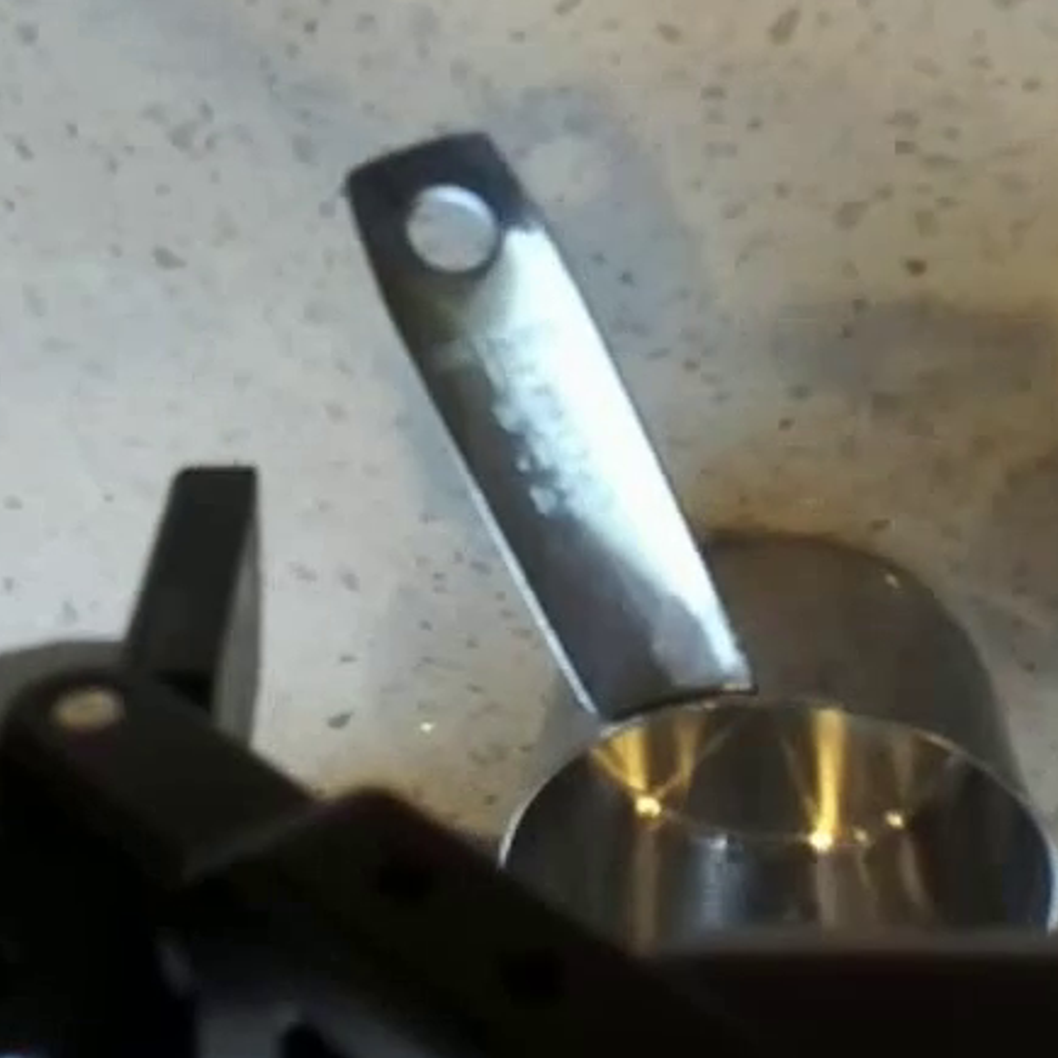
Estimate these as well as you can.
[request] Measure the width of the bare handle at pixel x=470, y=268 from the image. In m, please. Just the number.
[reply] 0.019
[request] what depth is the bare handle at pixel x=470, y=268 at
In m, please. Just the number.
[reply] 0.181
